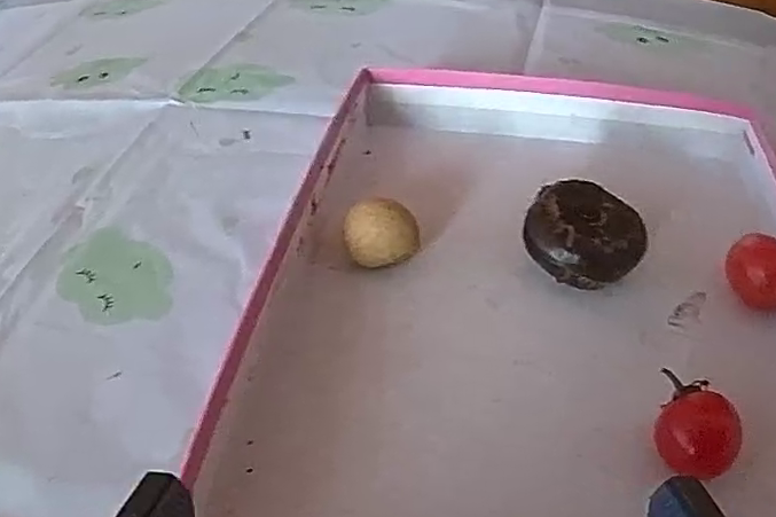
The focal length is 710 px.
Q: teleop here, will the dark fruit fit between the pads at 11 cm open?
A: yep
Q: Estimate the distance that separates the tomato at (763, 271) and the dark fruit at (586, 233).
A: 6.8 cm
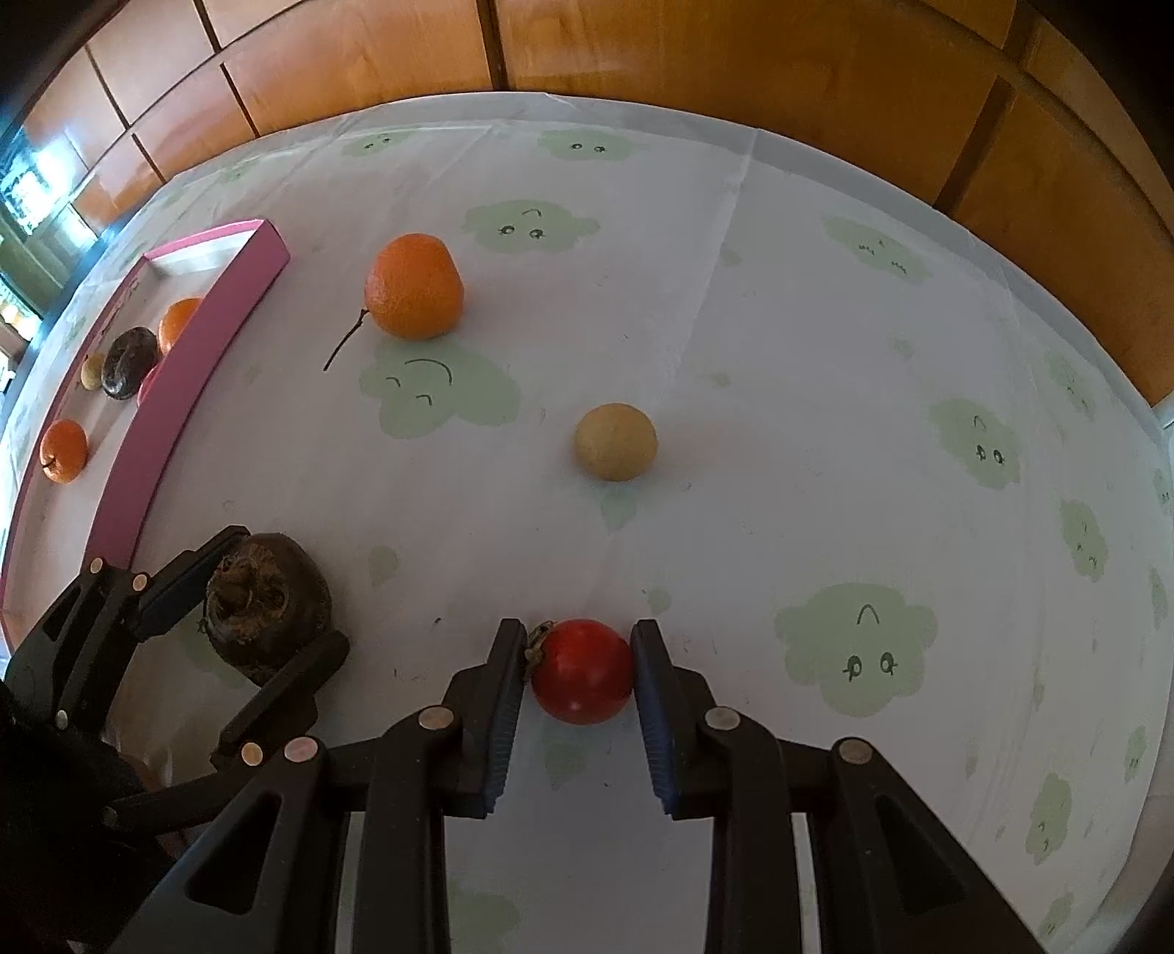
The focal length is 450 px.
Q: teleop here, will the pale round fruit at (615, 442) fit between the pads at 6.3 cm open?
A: yep
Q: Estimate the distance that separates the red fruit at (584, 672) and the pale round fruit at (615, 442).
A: 6.5 cm
